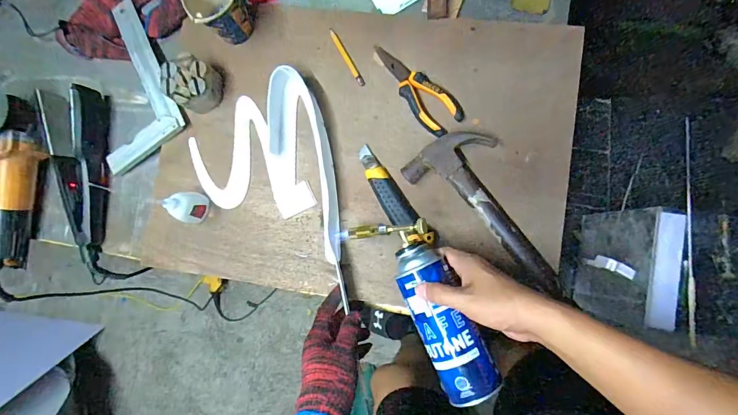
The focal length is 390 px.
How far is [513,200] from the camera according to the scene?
532 mm

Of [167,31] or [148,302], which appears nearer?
[167,31]

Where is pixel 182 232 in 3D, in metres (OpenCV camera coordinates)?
(-0.283, 0.037, 0.590)

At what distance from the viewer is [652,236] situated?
0.489 metres

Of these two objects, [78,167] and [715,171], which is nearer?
[78,167]

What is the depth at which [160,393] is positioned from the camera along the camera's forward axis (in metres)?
1.382

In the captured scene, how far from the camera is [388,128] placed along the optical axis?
1.842 feet

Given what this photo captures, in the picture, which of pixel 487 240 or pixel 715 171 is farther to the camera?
pixel 715 171

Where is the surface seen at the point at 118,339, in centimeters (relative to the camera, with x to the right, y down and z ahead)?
(-90.0, 47.4, 139.2)

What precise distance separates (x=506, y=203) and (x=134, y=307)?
1.372 m

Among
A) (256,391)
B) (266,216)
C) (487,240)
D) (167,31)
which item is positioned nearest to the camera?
(487,240)

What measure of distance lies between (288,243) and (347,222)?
0.094 m

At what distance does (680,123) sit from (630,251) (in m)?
0.341

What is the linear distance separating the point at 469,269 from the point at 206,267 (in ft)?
1.256

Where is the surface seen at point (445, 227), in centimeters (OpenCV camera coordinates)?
(10.7, 2.8, 54.0)

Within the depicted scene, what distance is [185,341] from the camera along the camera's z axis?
137.6 centimetres

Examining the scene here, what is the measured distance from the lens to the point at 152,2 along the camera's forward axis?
2.097 feet

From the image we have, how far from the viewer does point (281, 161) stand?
0.574 metres

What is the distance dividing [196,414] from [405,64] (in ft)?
4.583

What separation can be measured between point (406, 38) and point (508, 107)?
0.178 meters

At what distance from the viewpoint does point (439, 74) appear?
555mm

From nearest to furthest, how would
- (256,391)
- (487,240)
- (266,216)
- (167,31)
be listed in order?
(487,240), (266,216), (167,31), (256,391)

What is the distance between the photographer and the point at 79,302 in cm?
137.5
